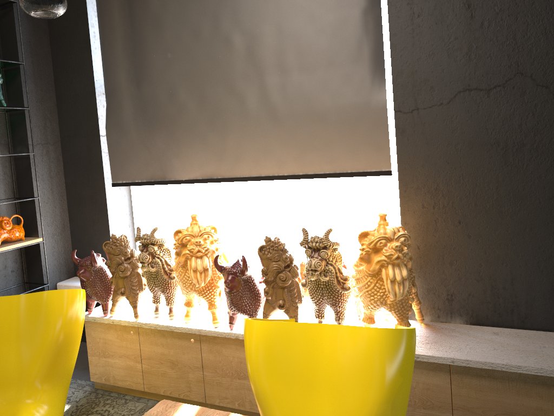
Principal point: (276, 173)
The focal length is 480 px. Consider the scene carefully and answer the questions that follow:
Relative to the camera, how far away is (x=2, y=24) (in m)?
3.67

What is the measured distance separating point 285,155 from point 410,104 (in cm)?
90

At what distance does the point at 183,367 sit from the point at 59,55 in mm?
2619

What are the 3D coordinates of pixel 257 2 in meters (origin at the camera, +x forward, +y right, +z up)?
(3.09, -0.12, 1.10)

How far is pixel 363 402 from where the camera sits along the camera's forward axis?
5.29ft

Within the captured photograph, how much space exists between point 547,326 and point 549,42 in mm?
1368

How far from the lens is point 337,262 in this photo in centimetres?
239

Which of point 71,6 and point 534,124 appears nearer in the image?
point 534,124

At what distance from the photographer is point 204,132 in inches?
131

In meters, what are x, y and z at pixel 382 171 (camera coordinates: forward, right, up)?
(2.84, 0.63, 0.01)

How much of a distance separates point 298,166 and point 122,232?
1.73 metres

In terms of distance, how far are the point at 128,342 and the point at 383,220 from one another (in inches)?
71.6

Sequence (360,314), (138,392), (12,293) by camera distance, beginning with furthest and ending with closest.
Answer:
1. (12,293)
2. (138,392)
3. (360,314)

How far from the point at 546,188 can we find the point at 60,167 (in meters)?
3.47

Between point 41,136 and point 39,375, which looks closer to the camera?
point 39,375

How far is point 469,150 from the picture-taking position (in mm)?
2429

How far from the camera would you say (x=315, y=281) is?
2441 mm

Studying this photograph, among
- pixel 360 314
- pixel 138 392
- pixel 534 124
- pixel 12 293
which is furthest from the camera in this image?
pixel 12 293

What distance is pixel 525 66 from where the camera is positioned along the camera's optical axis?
229 centimetres

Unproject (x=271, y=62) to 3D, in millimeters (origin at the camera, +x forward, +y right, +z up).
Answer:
(3084, -37, 713)

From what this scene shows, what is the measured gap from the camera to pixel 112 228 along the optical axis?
382 centimetres

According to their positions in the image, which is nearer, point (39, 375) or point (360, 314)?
point (39, 375)

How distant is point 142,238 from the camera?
9.24ft
